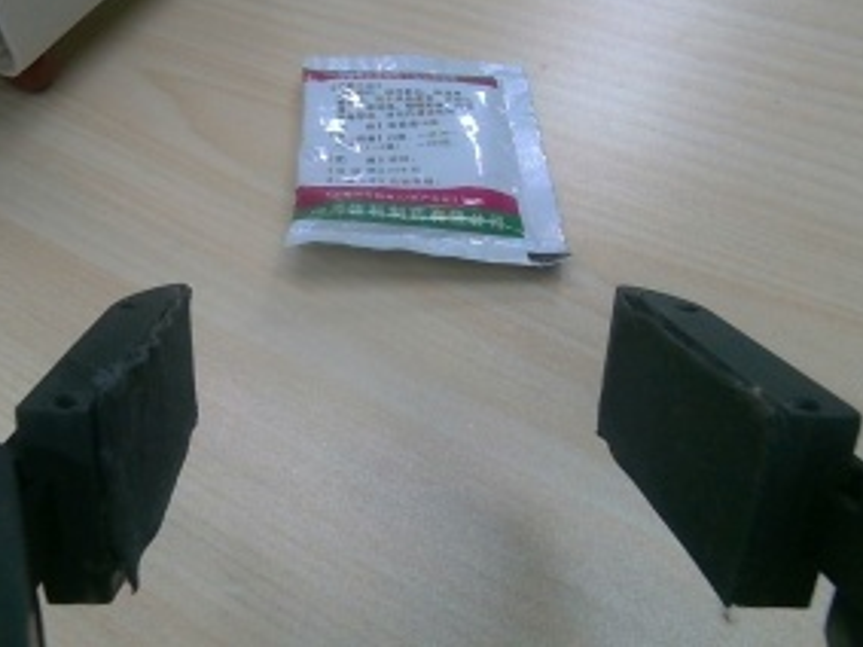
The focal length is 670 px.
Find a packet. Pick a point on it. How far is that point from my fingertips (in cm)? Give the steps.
Where the fingertips would meet: at (389, 319), depth ≈ 11.2 cm
Packet: at (422, 157), depth ≈ 18.0 cm
Ahead = object depth − fingertip depth = 18.0 − 11.2 = 6.8 cm
Right of the fingertips ≈ 1.4 cm
Down from the fingertips ≈ -4.0 cm
Distance = √(ahead² + right² + down²) = √(6.8² + 1.4² + (-4.0)²) = 8.0 cm
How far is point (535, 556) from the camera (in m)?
0.127
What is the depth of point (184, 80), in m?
0.213
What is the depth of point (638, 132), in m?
0.191
